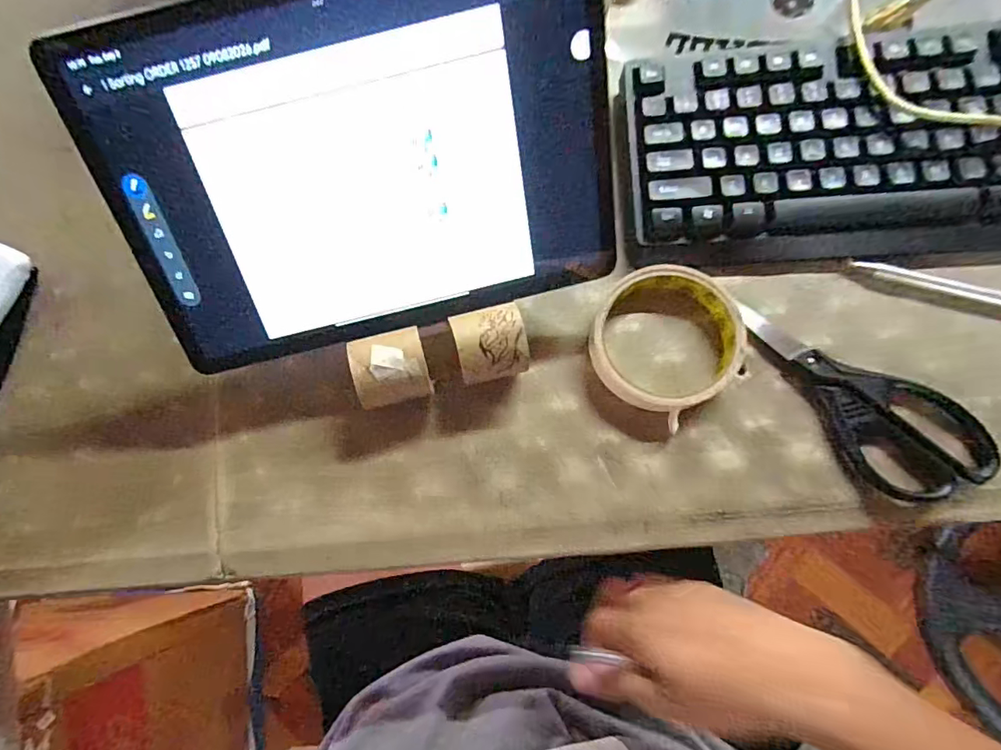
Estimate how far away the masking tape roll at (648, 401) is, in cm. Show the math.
Endpoints: (608, 392), (724, 290)
Physical size ≈ 9.5 cm
Size in pixels = √((724 - 608)² + (392 - 290)²) = 154 px
Focal length ≈ 520 px
Distance = focal length · physical size / size in pixels = 520 · 9.5 / 154 = 32.1 cm
